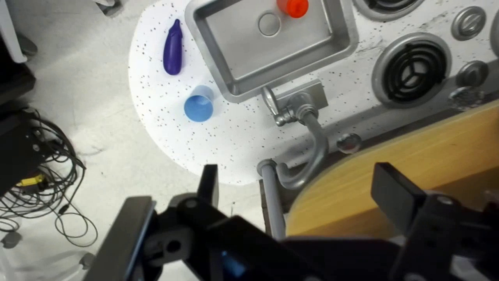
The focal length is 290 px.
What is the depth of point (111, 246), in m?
0.087
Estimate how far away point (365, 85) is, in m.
0.507
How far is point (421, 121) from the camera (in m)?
0.538
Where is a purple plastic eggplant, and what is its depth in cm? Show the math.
Location: (172, 55)
Opposite edges: (171, 75), (174, 22)
Span in the image = sqrt((174 - 171)^2 + (75 - 22)^2) = 53 px
True span: about 8.0 cm
Depth = focal length * true span / span in the image = 290 * 8.0 / 53 = 43.8 cm
